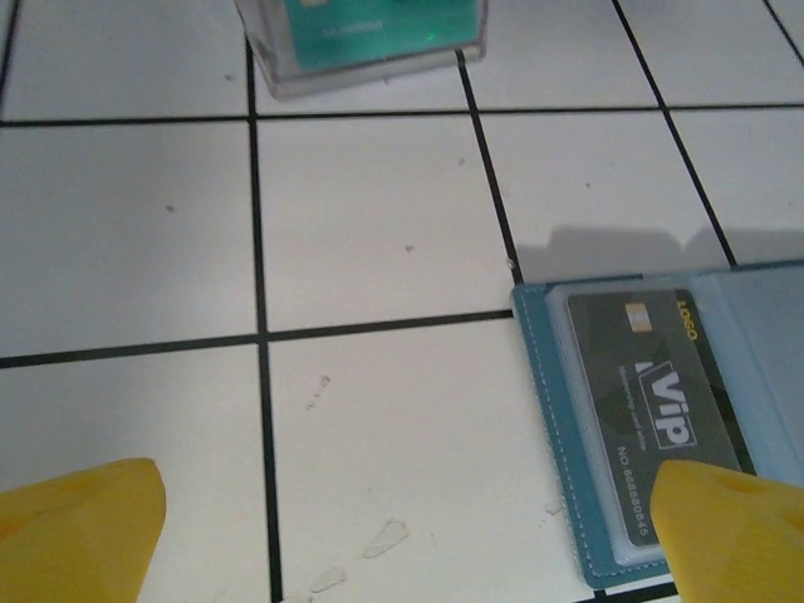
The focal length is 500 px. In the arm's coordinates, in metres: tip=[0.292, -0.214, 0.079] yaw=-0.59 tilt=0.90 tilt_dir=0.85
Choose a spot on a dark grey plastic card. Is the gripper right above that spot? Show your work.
Dark grey plastic card: pixel (643, 400)
Going straight down, the gripper lands at: (369, 503)
Error right in the image: about 0.095 m
Error up in the image: about 0.033 m
Image right, in the arm's axes = (cos(yaw), sin(yaw)) = (cos(-0.59), sin(-0.59)) = (0.831, -0.556)
Image up, in the arm's axes = (-sin(yaw), cos(yaw)) = (0.556, 0.831)
Move = error right * image right + error up * image up = 0.095 * (0.831, -0.556) + 0.033 * (0.556, 0.831) = (0.097, -0.025) m
Target = tip + move = (0.292, -0.214) + (0.097, -0.025) = (0.389, -0.239) m
Length of the move = sqrt(0.097^2 + (-0.025)^2) = 0.100 m
Lined up (within 0.02 m)? 0.100 >= 0.02, so no
